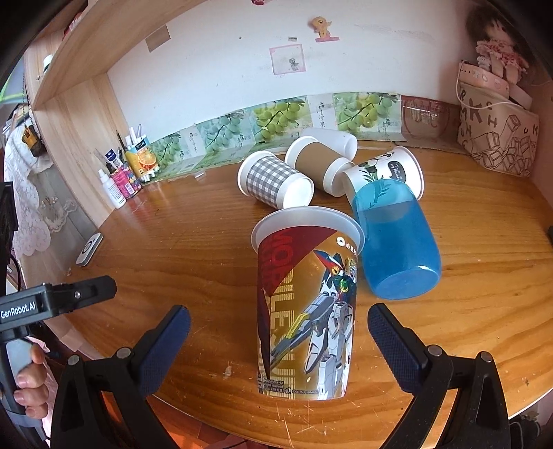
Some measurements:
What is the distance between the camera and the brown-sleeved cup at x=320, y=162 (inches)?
10.0 inches
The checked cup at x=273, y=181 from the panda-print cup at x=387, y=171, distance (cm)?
13.2 centimetres
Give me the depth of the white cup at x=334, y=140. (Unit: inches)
12.2 inches
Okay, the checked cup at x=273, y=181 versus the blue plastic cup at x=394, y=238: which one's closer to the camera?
The blue plastic cup
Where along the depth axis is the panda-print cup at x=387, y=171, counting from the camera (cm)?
20.3 centimetres
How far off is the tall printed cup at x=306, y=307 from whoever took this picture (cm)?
10.9 centimetres
